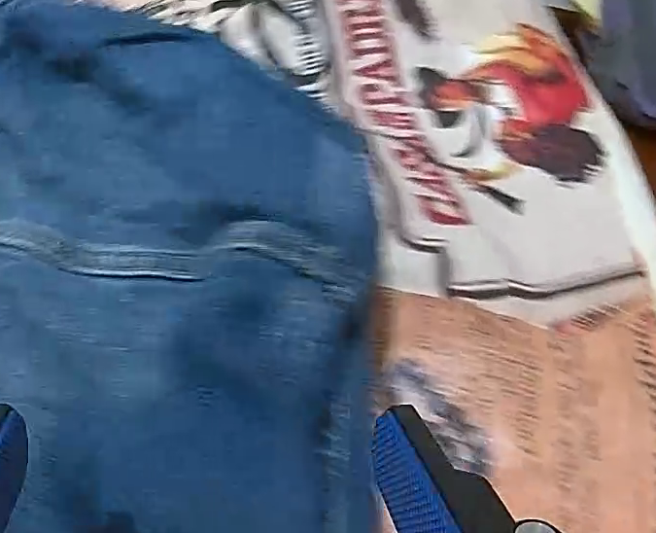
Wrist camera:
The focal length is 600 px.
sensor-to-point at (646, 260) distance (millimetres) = 361
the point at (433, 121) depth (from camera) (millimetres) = 425
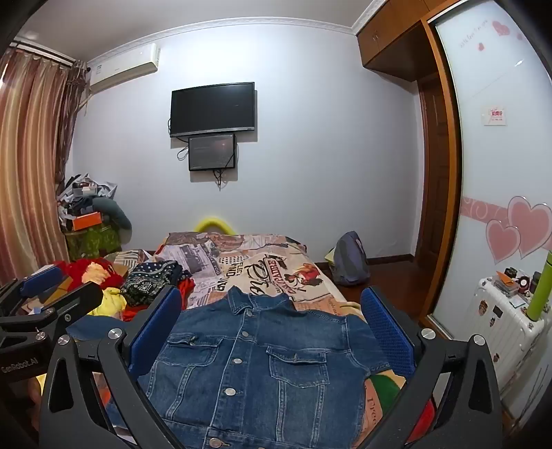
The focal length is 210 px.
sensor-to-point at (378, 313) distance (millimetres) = 93
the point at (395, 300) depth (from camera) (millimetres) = 1367
